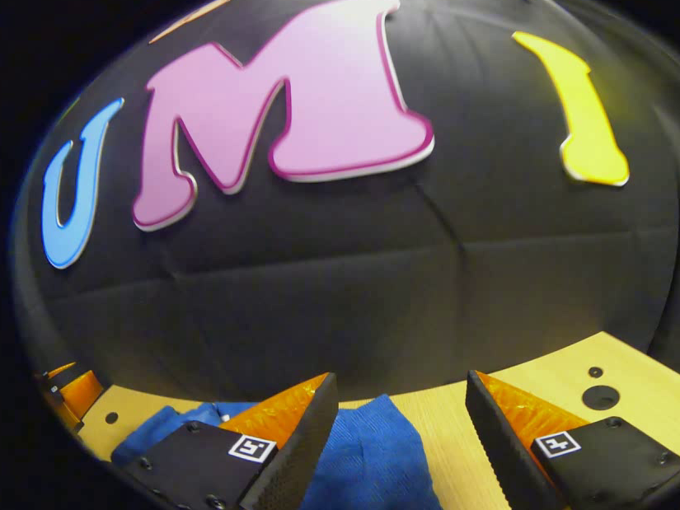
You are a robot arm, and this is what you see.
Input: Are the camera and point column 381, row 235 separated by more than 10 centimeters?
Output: Yep
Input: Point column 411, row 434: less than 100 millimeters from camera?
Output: Nope
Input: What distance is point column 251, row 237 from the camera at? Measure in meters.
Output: It's about 0.259 meters away.
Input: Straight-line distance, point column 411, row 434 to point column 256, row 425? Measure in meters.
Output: Best guess: 0.218 meters.
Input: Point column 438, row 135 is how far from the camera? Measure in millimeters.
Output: The depth is 219 millimeters.
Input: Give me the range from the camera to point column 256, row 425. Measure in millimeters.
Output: About 85 millimeters from the camera.
